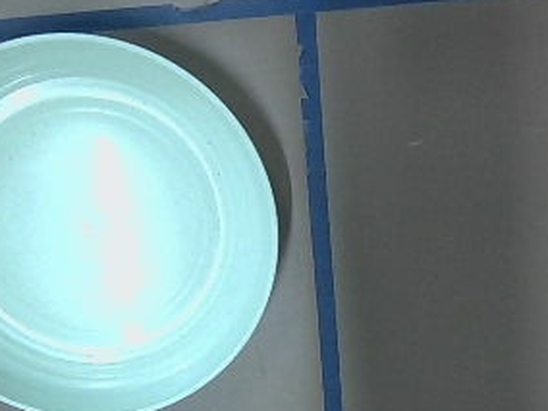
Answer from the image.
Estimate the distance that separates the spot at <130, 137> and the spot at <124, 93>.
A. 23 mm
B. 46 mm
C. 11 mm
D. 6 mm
A

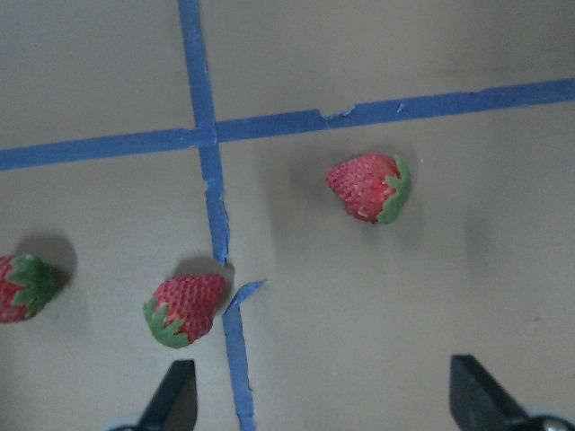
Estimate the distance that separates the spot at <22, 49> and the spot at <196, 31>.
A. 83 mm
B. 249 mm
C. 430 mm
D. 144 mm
A

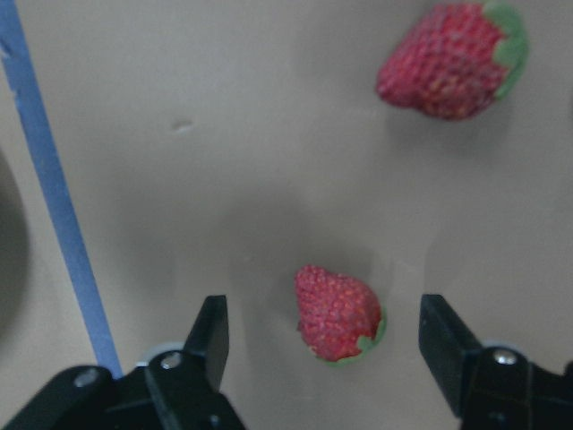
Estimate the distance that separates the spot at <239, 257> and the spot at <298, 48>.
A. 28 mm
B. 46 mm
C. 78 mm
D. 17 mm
C

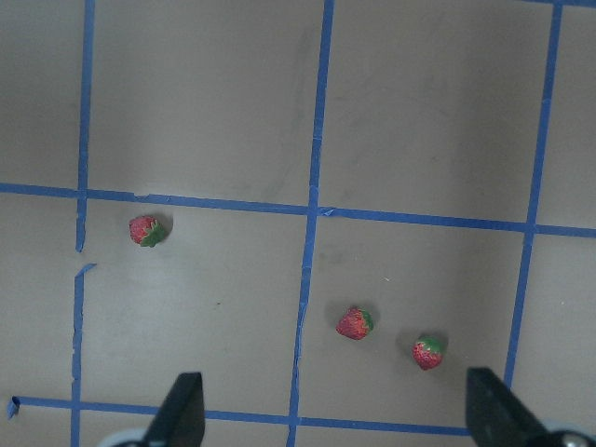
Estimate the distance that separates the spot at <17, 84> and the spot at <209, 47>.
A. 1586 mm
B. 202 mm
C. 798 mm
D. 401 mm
B

